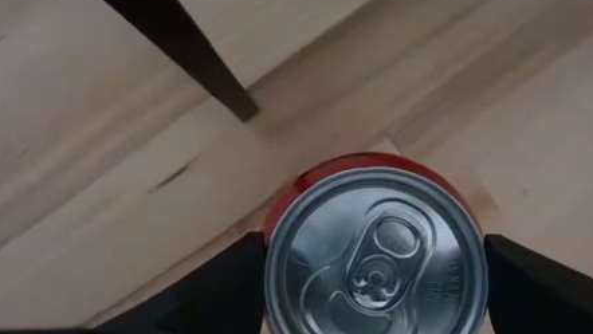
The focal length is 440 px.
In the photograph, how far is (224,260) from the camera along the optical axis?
0.085 m

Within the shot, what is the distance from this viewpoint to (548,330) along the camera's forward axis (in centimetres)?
7.4

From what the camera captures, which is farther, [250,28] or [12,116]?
[12,116]

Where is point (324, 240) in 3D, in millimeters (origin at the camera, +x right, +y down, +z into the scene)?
(7, 17, 101)

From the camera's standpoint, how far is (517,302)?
0.084 m

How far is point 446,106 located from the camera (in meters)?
0.226

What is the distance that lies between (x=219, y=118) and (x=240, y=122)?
11 millimetres

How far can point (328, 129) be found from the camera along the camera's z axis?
226 mm

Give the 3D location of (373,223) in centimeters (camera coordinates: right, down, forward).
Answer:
(1.8, 1.3, 10.0)

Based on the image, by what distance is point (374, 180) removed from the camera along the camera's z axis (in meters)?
0.101

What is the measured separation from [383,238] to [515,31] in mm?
184

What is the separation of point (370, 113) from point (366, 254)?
13.7 centimetres

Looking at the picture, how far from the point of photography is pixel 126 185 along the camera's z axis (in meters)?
0.227

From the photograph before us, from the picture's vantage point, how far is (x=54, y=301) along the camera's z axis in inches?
8.84

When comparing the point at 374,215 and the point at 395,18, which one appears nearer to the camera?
the point at 374,215

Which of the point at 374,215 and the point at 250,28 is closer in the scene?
the point at 374,215

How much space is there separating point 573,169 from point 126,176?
23.6 centimetres

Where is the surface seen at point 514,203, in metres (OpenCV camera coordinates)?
(0.118, 0.019, 0.222)

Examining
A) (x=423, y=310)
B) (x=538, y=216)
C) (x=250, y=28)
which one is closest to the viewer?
(x=423, y=310)

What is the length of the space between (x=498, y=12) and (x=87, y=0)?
0.699ft

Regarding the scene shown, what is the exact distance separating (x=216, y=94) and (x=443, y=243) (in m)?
0.121

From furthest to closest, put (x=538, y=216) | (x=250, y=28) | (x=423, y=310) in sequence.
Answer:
1. (x=538, y=216)
2. (x=250, y=28)
3. (x=423, y=310)

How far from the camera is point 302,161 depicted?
226 mm
